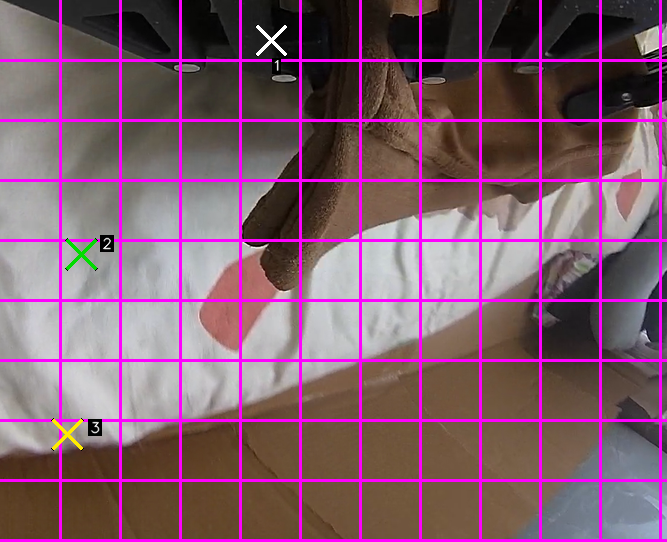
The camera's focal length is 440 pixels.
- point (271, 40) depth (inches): 2.9
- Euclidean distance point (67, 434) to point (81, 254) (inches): 4.6
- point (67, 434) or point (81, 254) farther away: point (67, 434)
